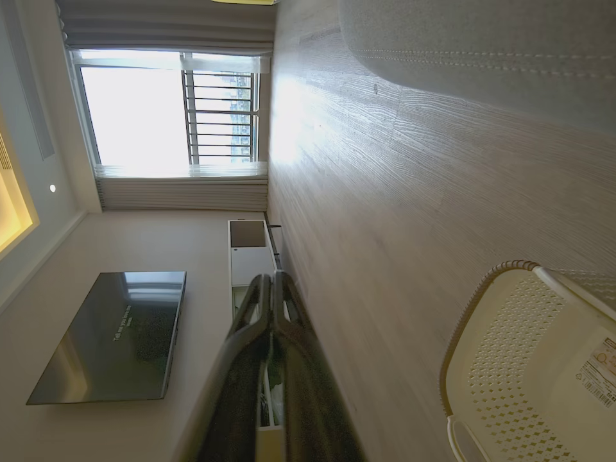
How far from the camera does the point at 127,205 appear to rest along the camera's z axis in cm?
333.9

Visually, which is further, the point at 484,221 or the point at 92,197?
the point at 92,197

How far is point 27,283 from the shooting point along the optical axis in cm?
234.5

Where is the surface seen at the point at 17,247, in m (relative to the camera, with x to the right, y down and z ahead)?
(-2.457, 0.140, 2.362)

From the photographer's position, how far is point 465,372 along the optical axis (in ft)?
1.60

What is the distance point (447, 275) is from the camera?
758mm

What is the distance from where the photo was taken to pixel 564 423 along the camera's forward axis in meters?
0.47

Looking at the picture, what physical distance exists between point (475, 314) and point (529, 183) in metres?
0.26

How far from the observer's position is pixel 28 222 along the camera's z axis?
8.080ft

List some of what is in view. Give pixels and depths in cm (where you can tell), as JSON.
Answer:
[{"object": "white cabinet", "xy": [251, 253], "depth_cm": 222.6}, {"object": "bright barred window", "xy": [142, 109]}, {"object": "dark television", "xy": [116, 337], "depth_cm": 189.3}]

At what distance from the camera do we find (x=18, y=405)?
1.57 meters

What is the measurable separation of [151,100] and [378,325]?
10.531ft

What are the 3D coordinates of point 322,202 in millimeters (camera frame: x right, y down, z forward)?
(71, -148, 1670)

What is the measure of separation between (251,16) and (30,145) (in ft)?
7.64

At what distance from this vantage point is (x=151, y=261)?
2662mm

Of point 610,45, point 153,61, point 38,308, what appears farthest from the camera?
point 153,61

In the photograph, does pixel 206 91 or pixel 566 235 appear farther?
pixel 206 91

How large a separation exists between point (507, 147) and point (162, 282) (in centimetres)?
236.7
